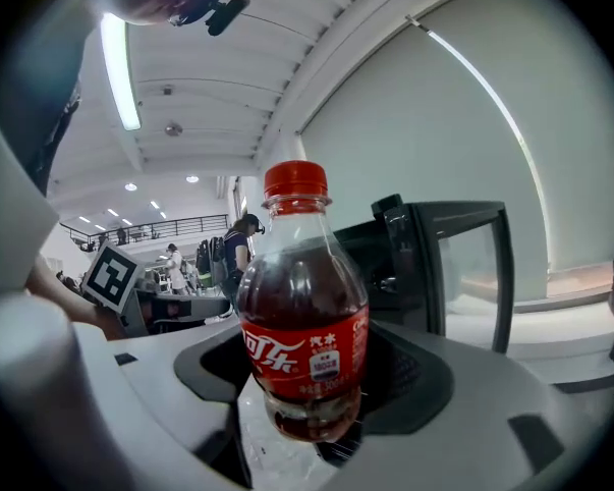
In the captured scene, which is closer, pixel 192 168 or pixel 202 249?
pixel 202 249

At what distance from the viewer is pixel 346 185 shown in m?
1.302

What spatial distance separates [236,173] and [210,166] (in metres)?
0.486

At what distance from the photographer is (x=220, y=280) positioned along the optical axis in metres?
1.191

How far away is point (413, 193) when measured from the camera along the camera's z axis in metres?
0.846

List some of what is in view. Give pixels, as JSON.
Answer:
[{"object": "cola bottle", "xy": [303, 322]}]

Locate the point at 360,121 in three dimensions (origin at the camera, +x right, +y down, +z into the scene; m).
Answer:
(0.443, -1.033, 1.030)

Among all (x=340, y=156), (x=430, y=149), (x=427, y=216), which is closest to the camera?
(x=427, y=216)

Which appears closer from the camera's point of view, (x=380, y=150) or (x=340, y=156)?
(x=380, y=150)

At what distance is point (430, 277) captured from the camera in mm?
123

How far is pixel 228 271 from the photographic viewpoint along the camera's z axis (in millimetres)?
1219

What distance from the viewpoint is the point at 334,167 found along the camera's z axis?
1.379 metres

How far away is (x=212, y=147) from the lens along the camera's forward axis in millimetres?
1982

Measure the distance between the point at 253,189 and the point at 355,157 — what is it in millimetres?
2470

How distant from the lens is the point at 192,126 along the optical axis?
1455mm

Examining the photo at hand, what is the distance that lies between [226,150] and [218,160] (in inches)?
9.51

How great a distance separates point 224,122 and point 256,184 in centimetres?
131.7

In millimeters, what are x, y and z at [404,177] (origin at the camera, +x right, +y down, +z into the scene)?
(654, -456, 873)
